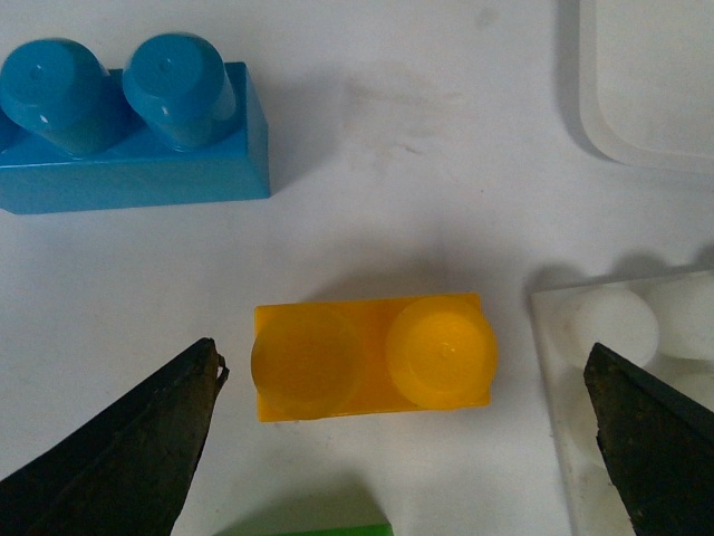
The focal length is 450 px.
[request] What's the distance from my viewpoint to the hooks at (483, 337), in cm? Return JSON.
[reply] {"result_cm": null}
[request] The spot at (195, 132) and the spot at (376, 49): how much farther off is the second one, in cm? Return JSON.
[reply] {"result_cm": 6.3}
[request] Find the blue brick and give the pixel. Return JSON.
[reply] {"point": [123, 134]}
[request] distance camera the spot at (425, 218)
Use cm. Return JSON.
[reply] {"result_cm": 16.8}
